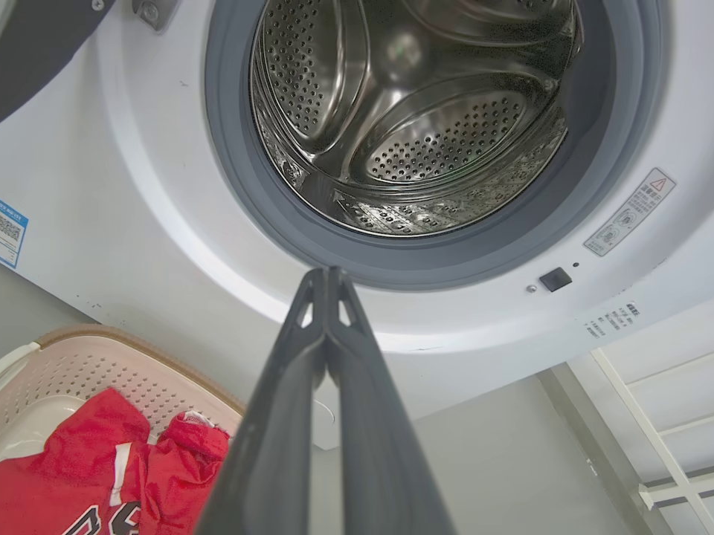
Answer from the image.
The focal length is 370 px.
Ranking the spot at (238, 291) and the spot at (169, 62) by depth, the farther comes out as the spot at (238, 291).
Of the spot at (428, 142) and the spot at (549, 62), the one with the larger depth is the spot at (428, 142).
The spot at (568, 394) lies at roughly 1598 millimeters from the camera.
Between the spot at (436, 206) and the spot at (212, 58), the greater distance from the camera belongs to the spot at (436, 206).
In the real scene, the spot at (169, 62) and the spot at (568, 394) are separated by 1820 millimeters, point to point.
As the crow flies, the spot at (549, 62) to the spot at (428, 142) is 222 millimeters.
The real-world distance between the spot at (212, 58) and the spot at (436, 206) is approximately 505 millimeters.
